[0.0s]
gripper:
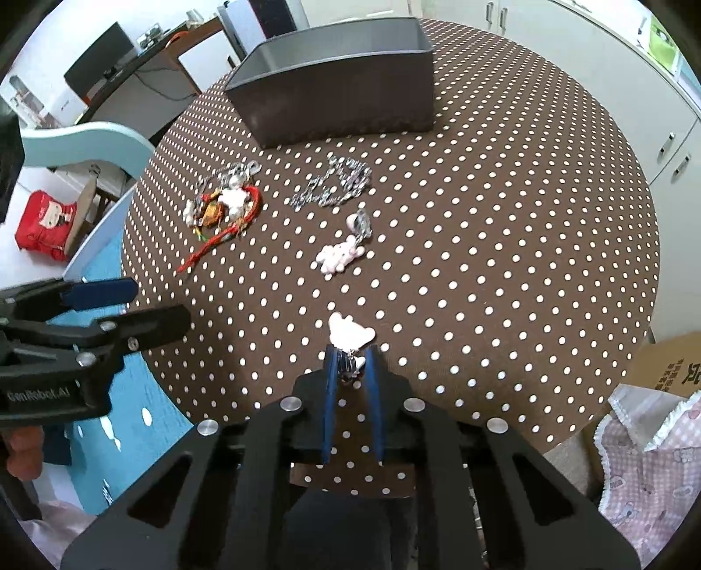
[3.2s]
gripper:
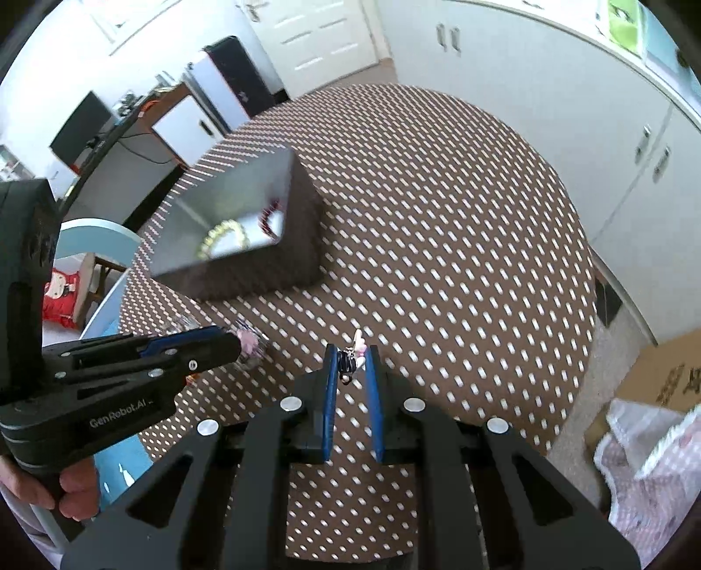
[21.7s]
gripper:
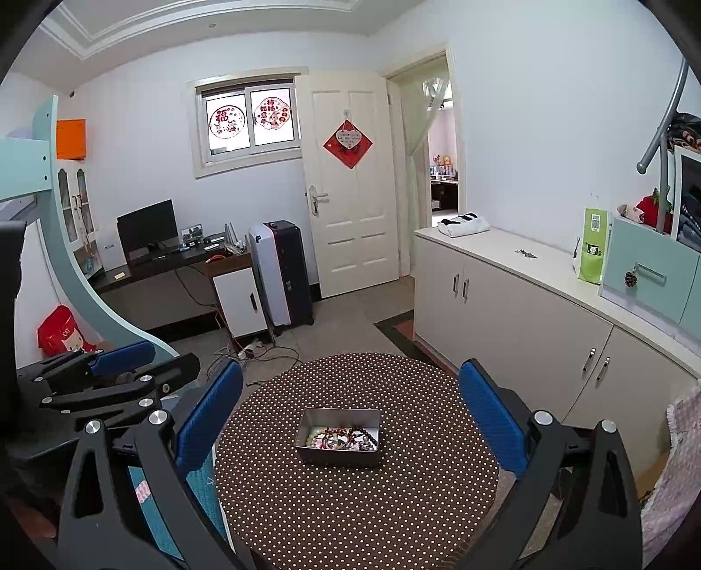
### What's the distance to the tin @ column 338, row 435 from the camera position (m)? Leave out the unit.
0.476

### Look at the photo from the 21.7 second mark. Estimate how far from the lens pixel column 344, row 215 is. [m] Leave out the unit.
2.288

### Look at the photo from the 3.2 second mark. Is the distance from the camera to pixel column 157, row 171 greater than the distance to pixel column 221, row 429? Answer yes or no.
Yes

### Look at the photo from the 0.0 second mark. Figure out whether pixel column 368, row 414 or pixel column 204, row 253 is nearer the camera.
pixel column 368, row 414

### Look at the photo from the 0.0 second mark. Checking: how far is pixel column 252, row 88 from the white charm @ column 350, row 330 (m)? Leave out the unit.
0.171

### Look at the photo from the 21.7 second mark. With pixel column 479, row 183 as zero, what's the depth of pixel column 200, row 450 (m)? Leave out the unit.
-1.411

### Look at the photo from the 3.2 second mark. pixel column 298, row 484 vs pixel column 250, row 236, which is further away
pixel column 250, row 236

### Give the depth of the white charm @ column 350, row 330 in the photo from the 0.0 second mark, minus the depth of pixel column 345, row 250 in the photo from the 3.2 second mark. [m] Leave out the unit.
-0.088

